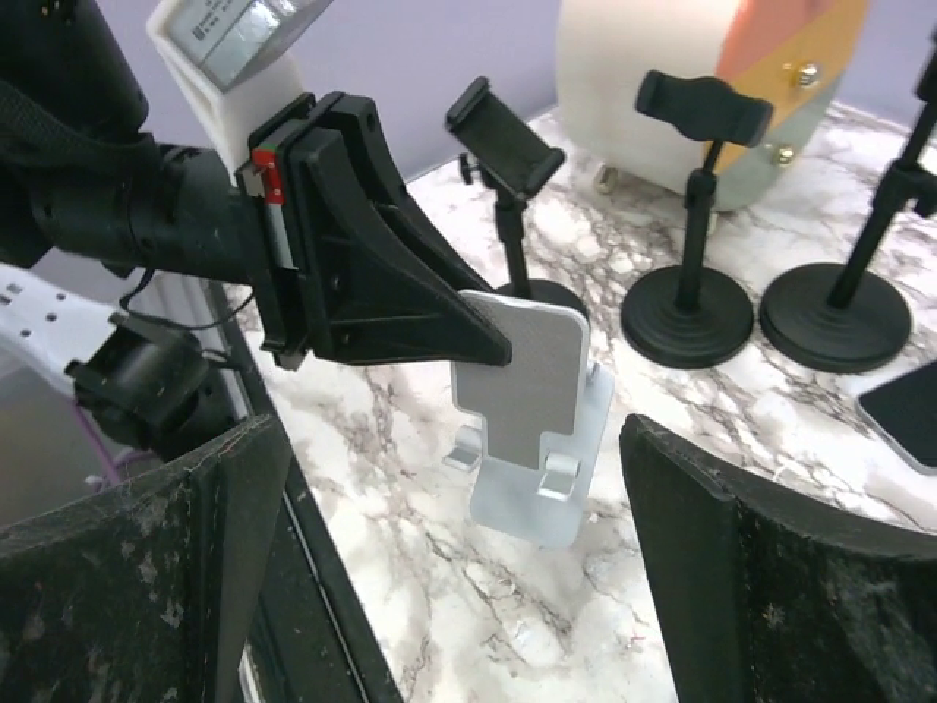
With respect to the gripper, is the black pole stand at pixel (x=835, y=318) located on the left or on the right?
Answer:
right
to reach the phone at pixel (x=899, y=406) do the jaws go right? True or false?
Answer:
True.
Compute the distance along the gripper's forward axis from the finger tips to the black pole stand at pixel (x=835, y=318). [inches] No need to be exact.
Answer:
9
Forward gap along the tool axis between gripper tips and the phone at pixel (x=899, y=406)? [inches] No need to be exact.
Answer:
6
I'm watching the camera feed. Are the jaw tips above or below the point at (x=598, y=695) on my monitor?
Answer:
Above.
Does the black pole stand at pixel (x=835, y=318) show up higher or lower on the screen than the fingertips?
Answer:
Higher.
